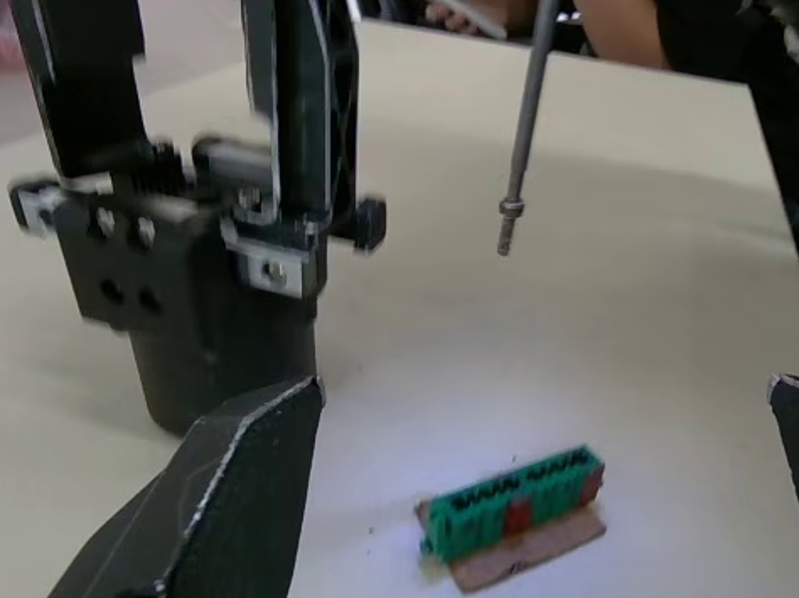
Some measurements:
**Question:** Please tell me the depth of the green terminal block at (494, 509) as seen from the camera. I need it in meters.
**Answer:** roughly 0.157 m

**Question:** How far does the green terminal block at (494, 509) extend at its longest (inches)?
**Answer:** roughly 1.9 in

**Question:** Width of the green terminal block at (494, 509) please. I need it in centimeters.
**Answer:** roughly 1.5 cm

